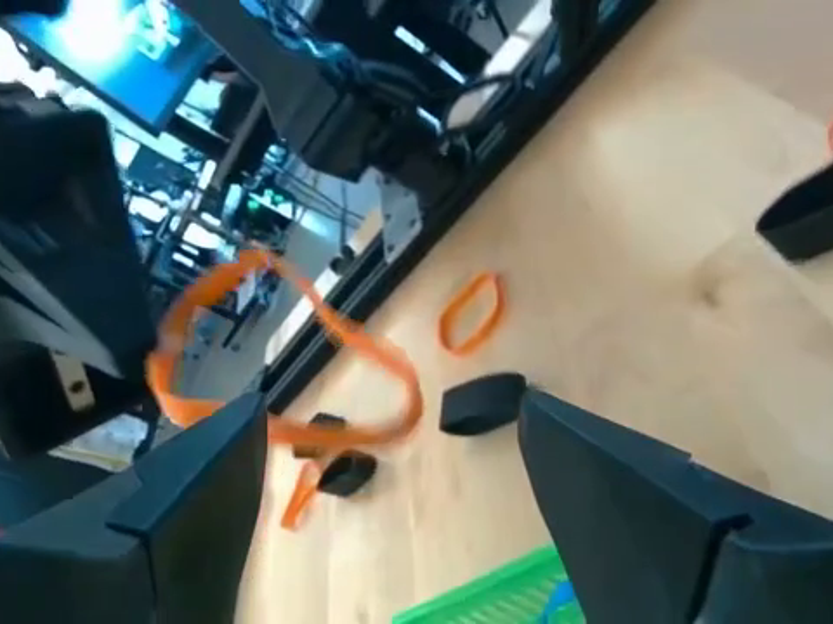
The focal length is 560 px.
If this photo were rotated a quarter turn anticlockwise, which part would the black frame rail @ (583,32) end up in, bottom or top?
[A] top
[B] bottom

[A] top

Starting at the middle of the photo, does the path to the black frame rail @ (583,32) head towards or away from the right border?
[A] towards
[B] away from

[A] towards

